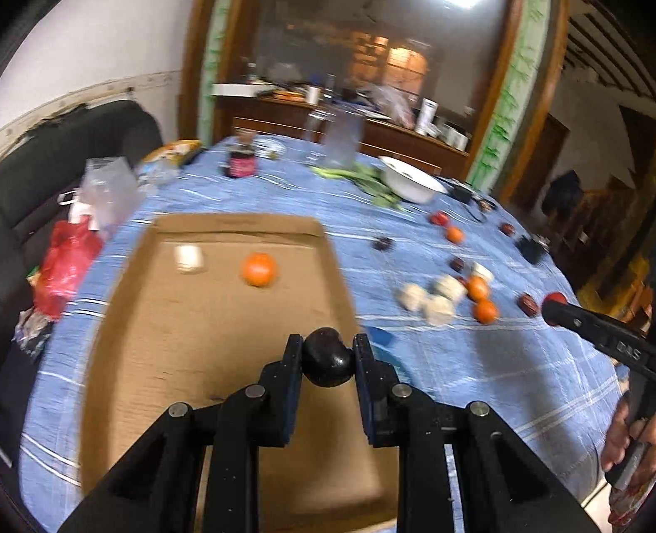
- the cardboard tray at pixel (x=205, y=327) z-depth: 7.8 in
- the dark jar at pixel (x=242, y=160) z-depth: 16.1 in
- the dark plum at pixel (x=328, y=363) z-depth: 4.0 in
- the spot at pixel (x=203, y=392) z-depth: 6.2 in
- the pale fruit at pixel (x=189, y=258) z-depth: 9.0 in
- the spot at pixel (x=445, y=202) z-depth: 22.2 in
